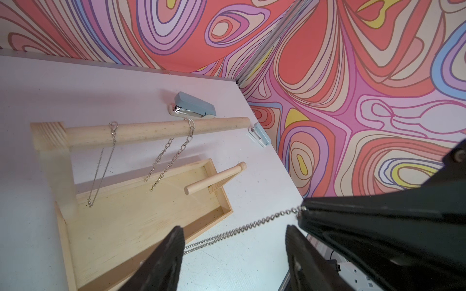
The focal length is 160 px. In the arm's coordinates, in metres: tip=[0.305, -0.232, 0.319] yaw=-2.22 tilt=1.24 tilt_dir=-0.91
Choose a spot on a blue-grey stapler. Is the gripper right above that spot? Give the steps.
Blue-grey stapler: at (188, 107)
Spot straight below the gripper: (129, 269)
Error right in the image ≈ 0.015 m
Error up in the image ≈ 0.365 m
Image right, in the arm's axes = (cos(yaw), sin(yaw)) = (cos(-2.22), sin(-2.22)) = (-0.605, -0.797)
Image up, in the arm's axes = (-sin(yaw), cos(yaw)) = (0.797, -0.605)
Move = error right * image right + error up * image up = 0.015 * (-0.605, -0.797) + 0.365 * (0.797, -0.605) = (0.282, -0.233) m
Target = tip + move = (0.305, -0.232) + (0.282, -0.233) = (0.587, -0.465) m
Length of the move = sqrt(0.282^2 + (-0.233)^2) = 0.366 m
Lined up (within 0.02 m)? 0.366 >= 0.02, so no
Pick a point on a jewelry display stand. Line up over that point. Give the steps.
Jewelry display stand: at (110, 234)
Spot straight below the gripper: (129, 269)
Error right in the image ≈ -0.047 m
Error up in the image ≈ 0.044 m
Image right, in the arm's axes = (cos(yaw), sin(yaw)) = (cos(-2.22), sin(-2.22)) = (-0.605, -0.797)
Image up, in the arm's axes = (-sin(yaw), cos(yaw)) = (0.797, -0.605)
Move = error right * image right + error up * image up = -0.047 * (-0.605, -0.797) + 0.044 * (0.797, -0.605) = (0.064, 0.011) m
Target = tip + move = (0.305, -0.232) + (0.064, 0.011) = (0.369, -0.221) m
Length of the move = sqrt(0.064^2 + 0.011^2) = 0.065 m
Already lined up (within 0.02 m)? 0.065 >= 0.02, so no
